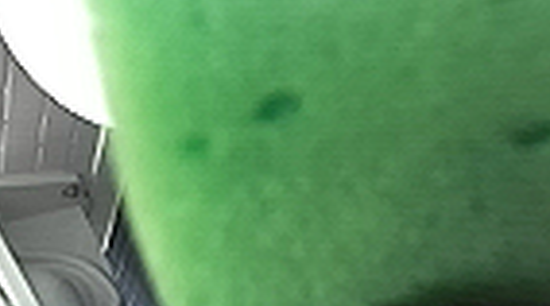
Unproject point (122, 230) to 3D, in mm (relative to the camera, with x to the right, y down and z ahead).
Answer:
(-535, 271, 1194)

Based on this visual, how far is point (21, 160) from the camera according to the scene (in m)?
0.859

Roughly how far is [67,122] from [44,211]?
10.87 inches

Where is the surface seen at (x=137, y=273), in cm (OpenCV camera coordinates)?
(-46.5, 40.7, 115.4)

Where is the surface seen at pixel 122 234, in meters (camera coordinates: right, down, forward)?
(-0.538, 0.286, 1.199)

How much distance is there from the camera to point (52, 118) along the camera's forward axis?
850mm

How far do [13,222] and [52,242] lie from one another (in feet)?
0.365

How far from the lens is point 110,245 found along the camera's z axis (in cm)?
125.4

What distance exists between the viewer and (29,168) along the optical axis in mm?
887

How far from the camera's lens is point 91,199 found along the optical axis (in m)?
1.088

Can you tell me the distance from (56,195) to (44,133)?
0.196 m

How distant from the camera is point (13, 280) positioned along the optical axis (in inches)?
27.23

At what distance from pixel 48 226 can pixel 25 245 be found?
7.7 cm

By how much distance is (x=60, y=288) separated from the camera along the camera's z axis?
76.7cm

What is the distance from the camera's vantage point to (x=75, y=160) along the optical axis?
38.01 inches

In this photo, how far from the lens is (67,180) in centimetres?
95.9
